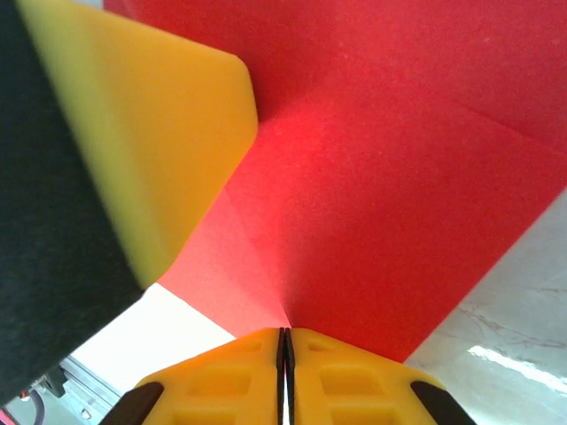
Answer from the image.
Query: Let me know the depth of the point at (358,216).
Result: Roughly 0.070 metres.
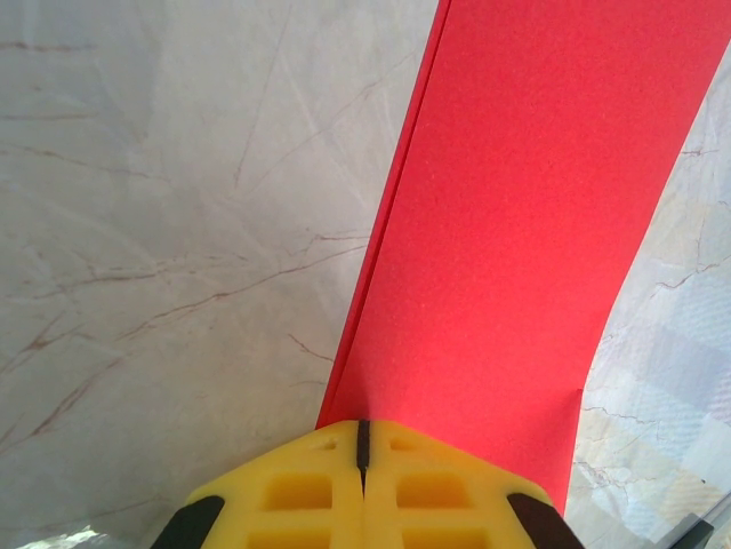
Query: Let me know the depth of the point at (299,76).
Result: Roughly 0.060 metres.
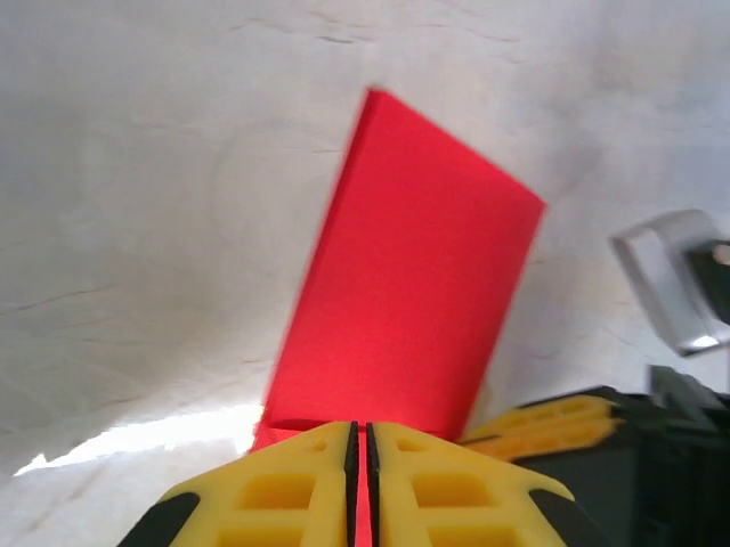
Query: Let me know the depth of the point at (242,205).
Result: Roughly 0.106 metres.
